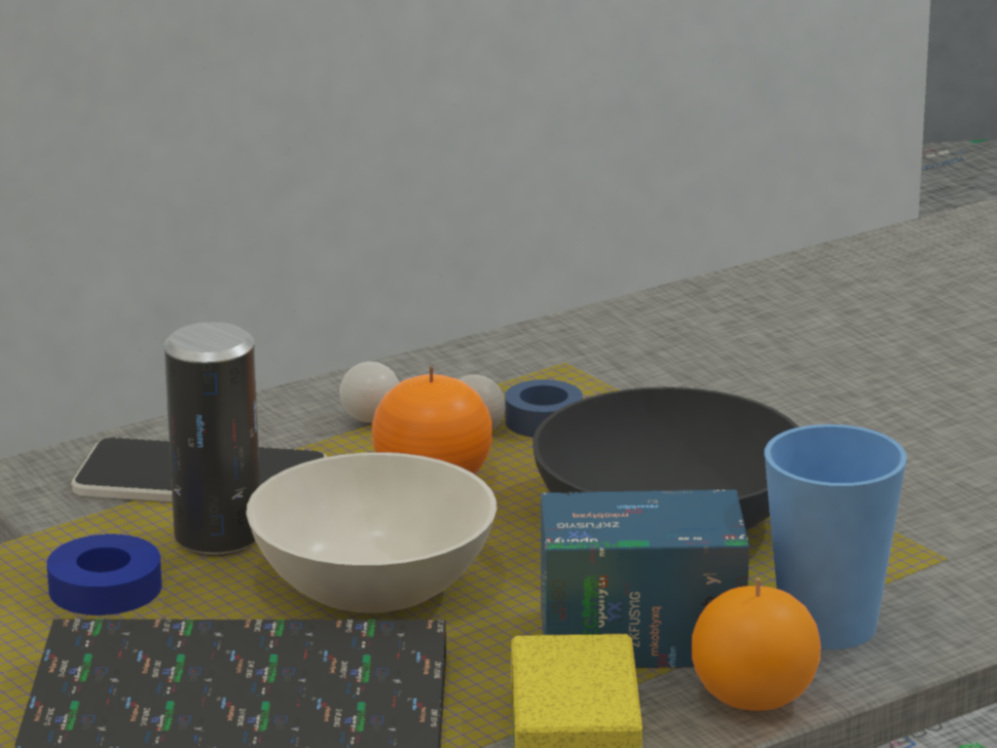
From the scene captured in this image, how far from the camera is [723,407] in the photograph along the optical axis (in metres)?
1.925

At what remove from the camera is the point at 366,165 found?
2318 millimetres

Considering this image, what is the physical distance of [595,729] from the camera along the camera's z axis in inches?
62.23

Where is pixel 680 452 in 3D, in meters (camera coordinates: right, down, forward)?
(0.114, 0.049, 1.927)

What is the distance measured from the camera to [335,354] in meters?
2.363

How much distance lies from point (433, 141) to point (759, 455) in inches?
21.29

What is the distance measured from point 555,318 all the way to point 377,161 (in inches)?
9.45

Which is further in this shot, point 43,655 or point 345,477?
point 345,477

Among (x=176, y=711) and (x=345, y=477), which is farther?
(x=345, y=477)

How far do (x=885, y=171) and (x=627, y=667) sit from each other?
1068 millimetres

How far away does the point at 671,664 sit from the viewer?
1.709 metres

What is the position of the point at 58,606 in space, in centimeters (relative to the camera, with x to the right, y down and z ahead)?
(-25.6, 13.5, 177.9)

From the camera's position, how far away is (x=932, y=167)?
4.417 meters

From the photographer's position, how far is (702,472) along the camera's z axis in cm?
191.7

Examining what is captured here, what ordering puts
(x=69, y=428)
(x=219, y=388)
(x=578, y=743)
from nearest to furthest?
(x=578, y=743) < (x=219, y=388) < (x=69, y=428)

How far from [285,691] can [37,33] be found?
667mm

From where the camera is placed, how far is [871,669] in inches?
67.25
